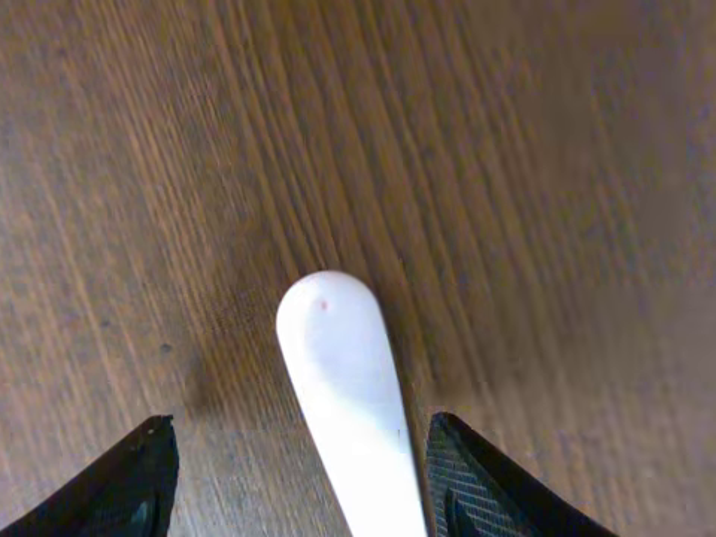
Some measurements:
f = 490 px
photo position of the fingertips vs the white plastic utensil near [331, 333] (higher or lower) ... lower
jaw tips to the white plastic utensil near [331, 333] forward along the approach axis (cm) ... 1.7
